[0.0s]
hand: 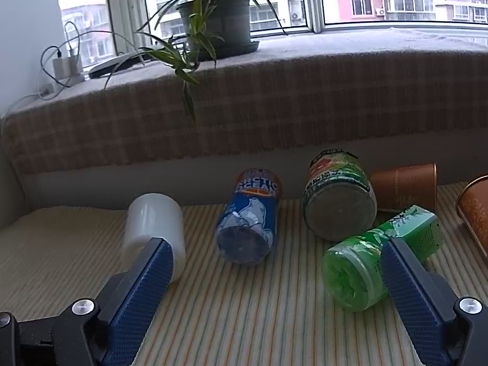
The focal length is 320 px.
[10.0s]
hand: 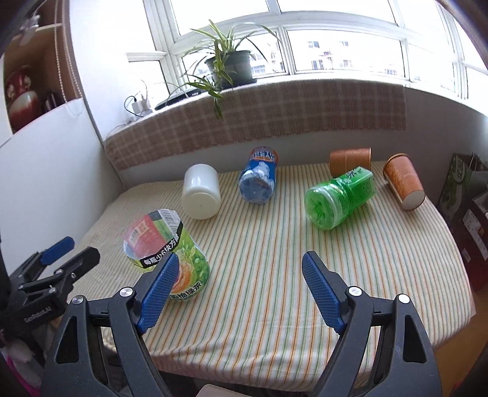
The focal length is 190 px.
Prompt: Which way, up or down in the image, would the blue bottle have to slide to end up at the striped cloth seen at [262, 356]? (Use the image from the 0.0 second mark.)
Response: down

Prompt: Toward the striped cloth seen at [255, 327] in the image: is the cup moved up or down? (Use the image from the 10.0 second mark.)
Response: down

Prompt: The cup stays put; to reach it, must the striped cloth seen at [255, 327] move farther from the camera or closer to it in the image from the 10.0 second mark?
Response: farther

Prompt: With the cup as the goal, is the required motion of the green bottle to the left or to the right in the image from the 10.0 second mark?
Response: left

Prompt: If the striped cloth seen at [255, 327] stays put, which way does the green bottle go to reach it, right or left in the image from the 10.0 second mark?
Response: left

